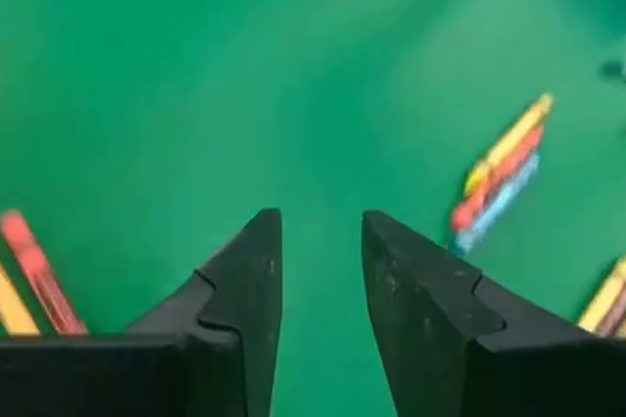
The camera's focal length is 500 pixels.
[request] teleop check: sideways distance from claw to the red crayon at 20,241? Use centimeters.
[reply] 11 left
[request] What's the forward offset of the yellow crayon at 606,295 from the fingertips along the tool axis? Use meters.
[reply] 0.14
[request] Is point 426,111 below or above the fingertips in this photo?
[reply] Above.
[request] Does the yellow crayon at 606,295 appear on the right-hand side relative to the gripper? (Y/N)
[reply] Y.
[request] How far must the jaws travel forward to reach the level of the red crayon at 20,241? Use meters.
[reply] 0.06
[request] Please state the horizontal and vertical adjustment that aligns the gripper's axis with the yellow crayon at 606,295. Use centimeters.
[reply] 17 right, then 12 down
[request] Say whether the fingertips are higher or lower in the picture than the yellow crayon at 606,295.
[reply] Higher.
